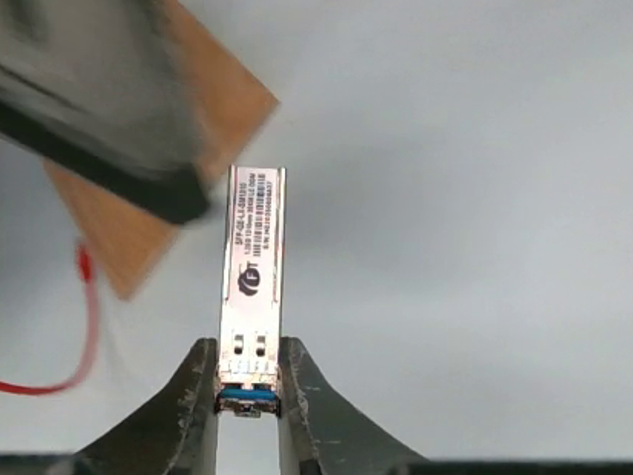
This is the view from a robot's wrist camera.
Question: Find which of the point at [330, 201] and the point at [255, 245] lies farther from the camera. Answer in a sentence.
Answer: Of the point at [330, 201] and the point at [255, 245], the one with the larger depth is the point at [330, 201].

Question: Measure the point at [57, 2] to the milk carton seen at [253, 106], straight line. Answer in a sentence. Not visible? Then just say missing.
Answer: missing

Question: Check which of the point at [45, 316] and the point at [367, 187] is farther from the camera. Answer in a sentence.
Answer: Of the point at [45, 316] and the point at [367, 187], the camera is farther from the point at [45, 316].

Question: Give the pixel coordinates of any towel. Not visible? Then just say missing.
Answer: missing

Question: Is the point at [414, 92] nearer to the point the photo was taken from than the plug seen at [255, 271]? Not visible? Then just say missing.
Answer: no

